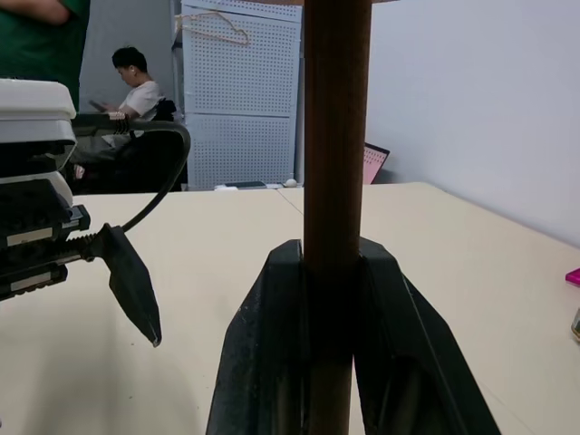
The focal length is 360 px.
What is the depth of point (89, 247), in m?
0.180
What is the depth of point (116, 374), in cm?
26.8
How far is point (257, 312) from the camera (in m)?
0.065
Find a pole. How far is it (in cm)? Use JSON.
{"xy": [336, 137], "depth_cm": 6.8}
